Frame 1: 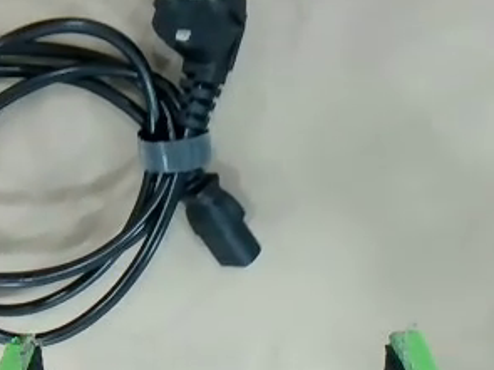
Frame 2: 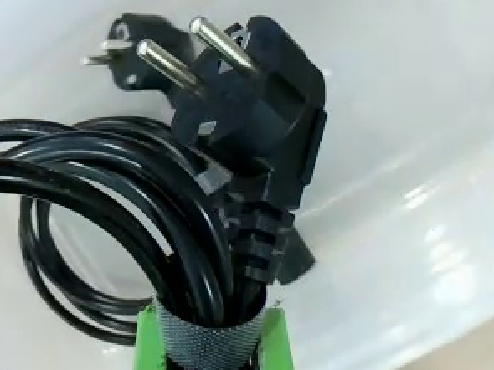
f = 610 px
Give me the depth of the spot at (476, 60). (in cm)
29.9 centimetres
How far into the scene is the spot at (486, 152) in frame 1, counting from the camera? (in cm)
31.3 centimetres
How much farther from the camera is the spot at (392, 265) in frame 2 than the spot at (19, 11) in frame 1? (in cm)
6.4 centimetres
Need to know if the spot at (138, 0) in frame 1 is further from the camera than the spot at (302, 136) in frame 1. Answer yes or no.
no
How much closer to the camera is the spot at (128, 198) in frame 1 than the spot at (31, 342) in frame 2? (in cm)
6.8 centimetres
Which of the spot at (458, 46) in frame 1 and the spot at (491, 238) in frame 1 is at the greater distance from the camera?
the spot at (491, 238) in frame 1
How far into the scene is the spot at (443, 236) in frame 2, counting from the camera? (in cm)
28.1 centimetres
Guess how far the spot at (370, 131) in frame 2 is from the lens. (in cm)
31.3 centimetres
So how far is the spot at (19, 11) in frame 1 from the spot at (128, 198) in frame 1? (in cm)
9.4 centimetres
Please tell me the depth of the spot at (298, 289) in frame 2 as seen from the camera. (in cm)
31.2 centimetres
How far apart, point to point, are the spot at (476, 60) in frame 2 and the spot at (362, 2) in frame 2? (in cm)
6.7 centimetres
